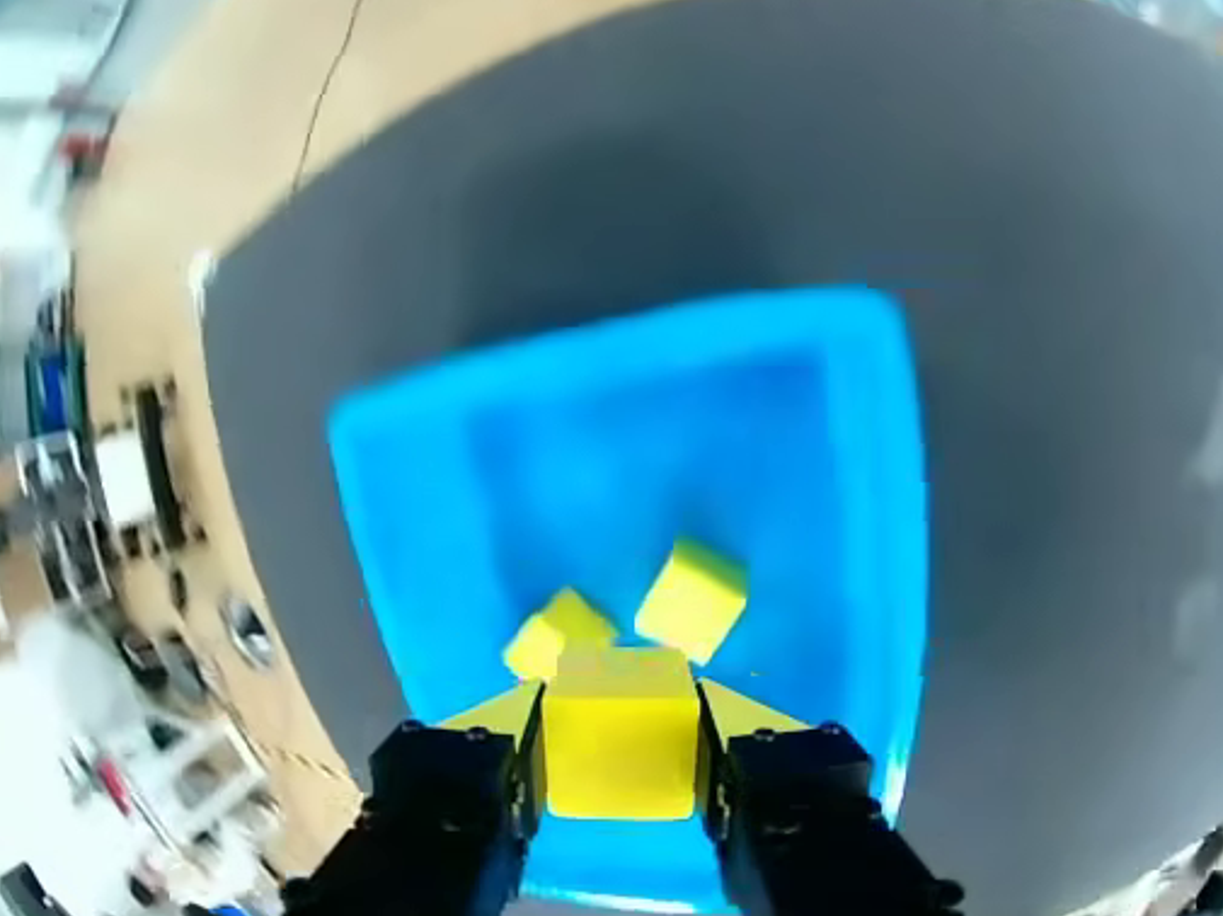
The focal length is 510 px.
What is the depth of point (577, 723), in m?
0.097
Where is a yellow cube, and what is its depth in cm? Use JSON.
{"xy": [696, 602], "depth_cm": 17.1}
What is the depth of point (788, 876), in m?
0.051
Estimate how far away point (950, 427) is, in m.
0.161
